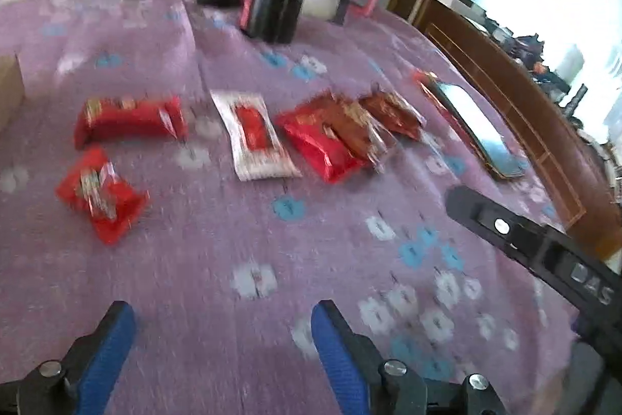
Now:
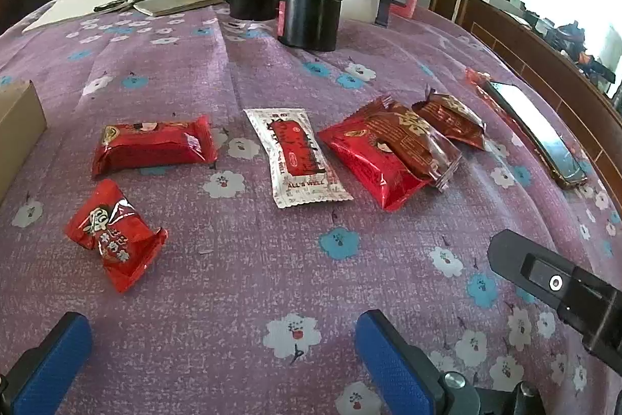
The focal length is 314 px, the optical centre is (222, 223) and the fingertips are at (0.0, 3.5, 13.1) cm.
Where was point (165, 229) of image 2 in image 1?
[146, 192]
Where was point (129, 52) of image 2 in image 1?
[101, 32]
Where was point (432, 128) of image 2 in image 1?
[374, 120]
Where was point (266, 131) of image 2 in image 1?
[229, 113]
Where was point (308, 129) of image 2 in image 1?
[265, 114]
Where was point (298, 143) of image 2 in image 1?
[256, 125]
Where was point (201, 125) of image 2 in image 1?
[173, 105]
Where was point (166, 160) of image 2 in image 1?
[142, 134]
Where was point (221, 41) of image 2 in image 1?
[189, 28]
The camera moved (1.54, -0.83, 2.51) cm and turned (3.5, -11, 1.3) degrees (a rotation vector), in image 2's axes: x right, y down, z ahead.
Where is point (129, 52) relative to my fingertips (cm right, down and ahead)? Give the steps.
Match in image 1: (101, 32)
Lens distortion: too large to triangulate
Depth by eye ≈ 25.1 cm
Right of the camera ≈ -8.7 cm
Down from the camera ≈ -15.8 cm
Offset = (right, down, depth) − fingertips = (-8.7, -15.8, 25.1) − (0.0, 3.5, 13.1) = (-8.7, -19.3, 12.0) cm
Between the fingers? no
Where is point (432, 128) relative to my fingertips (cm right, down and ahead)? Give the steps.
Match in image 1: (374, 120)
Lens distortion: too large to triangulate
Depth by eye ≈ 15.8 cm
Right of the camera ≈ 13.1 cm
Down from the camera ≈ -5.9 cm
Offset = (right, down, depth) − fingertips = (13.1, -5.9, 15.8) − (0.0, 3.5, 13.1) = (13.1, -9.4, 2.7) cm
Between the fingers? no
